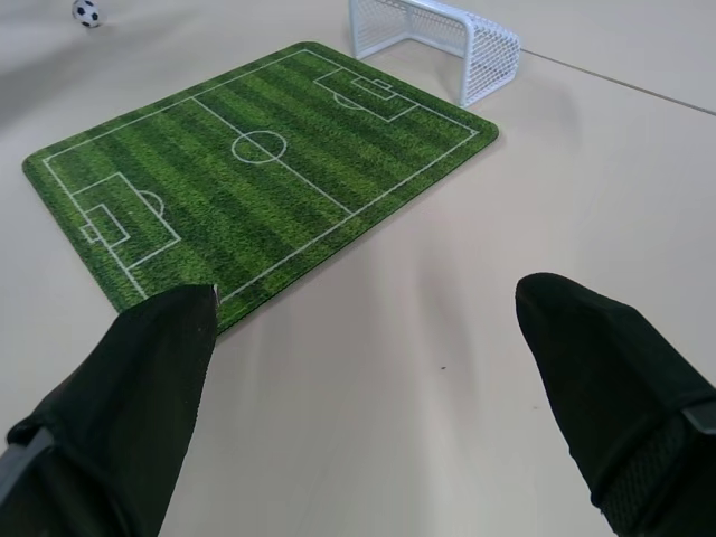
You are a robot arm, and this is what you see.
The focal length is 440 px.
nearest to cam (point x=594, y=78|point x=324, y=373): point x=324, y=373
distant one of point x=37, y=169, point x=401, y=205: point x=37, y=169
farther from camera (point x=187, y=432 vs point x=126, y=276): point x=126, y=276
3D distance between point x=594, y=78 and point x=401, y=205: 192 mm
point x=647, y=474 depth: 62 mm
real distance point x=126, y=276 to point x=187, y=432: 148 mm
